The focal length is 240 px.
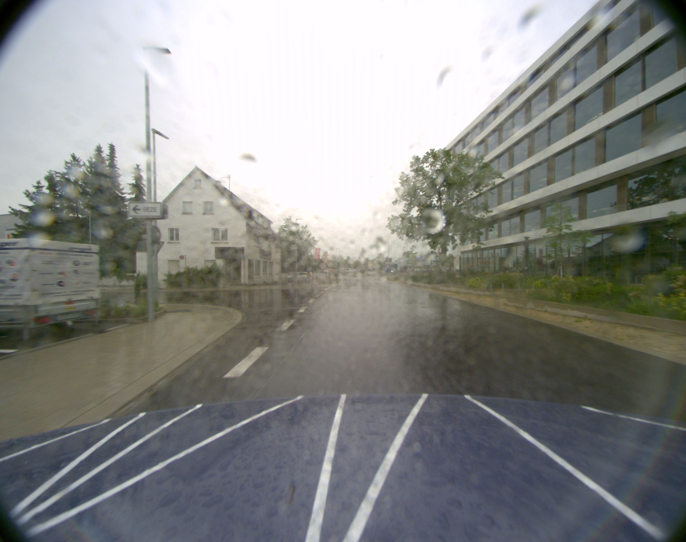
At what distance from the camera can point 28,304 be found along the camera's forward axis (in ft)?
16.4

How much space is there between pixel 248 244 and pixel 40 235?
2306 centimetres

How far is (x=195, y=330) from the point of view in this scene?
6987mm

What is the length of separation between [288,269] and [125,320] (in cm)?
4198

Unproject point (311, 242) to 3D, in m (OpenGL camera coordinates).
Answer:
(-6.25, 6.04, -46.15)

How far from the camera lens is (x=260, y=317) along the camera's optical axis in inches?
358

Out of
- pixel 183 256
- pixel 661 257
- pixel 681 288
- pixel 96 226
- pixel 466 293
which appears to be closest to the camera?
pixel 681 288

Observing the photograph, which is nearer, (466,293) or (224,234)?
(466,293)

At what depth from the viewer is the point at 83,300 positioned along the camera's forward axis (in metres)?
6.04

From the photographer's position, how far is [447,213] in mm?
24226

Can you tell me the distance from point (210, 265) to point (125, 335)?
19.6 meters

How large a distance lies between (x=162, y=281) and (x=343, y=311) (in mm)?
22537

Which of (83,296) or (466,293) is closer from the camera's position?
(83,296)

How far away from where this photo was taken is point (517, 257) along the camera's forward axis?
33.8m

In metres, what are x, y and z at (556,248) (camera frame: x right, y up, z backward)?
(15.33, 1.80, -17.38)

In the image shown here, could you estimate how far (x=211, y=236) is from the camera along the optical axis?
23998 mm

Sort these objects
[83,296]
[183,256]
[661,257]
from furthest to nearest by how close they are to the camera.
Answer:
[661,257], [183,256], [83,296]

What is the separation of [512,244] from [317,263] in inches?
1328

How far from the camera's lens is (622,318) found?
7.15m

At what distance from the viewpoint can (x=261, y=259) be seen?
93.4ft

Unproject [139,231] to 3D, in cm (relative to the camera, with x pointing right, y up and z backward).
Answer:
(-2230, 460, -2626)

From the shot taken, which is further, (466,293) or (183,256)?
(183,256)

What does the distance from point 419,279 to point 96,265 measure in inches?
1097
